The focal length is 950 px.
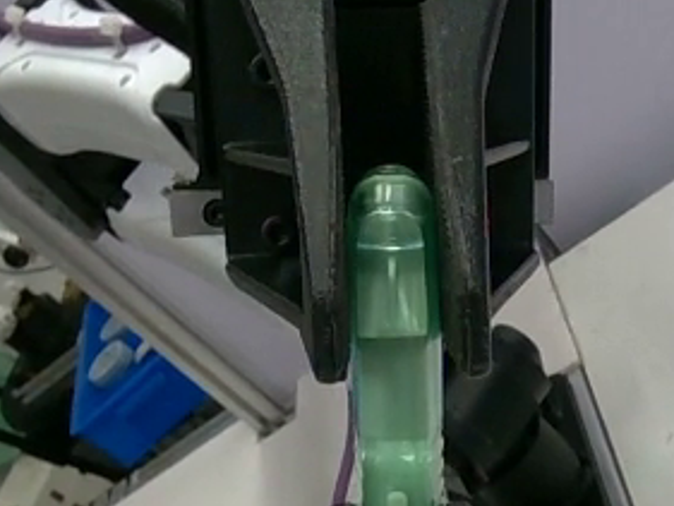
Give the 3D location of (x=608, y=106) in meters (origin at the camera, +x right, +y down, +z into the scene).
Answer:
(0.217, -0.116, 0.762)

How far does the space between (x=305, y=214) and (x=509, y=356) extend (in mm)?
404

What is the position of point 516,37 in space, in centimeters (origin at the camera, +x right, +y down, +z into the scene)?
(3.3, -3.9, 17.9)

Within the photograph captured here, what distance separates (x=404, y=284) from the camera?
126 mm

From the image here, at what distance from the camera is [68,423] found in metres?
1.823

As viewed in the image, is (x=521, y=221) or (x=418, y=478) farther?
(x=521, y=221)

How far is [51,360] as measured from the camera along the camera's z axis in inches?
62.89

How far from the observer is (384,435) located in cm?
12.8

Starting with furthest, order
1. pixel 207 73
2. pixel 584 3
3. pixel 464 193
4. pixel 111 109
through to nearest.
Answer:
pixel 584 3 > pixel 111 109 > pixel 207 73 > pixel 464 193

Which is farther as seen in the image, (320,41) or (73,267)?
(73,267)

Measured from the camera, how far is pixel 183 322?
84.0 centimetres

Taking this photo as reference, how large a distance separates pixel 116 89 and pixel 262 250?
0.233 metres

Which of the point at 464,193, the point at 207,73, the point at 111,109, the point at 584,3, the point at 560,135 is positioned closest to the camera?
the point at 464,193

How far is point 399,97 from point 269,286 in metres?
0.043

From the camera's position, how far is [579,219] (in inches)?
32.08

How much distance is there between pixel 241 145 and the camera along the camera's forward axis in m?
0.186

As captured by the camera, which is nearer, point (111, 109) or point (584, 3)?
point (111, 109)

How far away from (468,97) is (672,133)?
68.9 centimetres

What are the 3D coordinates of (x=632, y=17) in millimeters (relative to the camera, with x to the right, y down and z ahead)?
(223, -176, 724)

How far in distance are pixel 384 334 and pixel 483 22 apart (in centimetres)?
5.1

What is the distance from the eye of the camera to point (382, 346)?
0.127 metres

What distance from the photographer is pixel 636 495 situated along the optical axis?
546 mm
